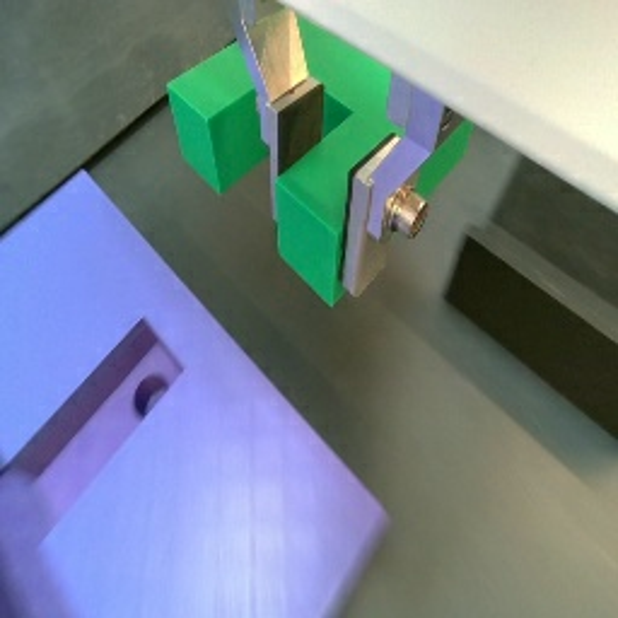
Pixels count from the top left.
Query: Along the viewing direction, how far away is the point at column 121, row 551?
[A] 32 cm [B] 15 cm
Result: [B] 15 cm
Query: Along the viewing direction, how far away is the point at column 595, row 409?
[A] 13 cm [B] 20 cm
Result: [B] 20 cm
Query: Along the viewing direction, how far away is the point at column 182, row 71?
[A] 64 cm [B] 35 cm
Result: [B] 35 cm
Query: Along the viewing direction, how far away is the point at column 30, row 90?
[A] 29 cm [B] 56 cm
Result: [A] 29 cm
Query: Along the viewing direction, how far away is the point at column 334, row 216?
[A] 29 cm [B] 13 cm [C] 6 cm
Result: [B] 13 cm
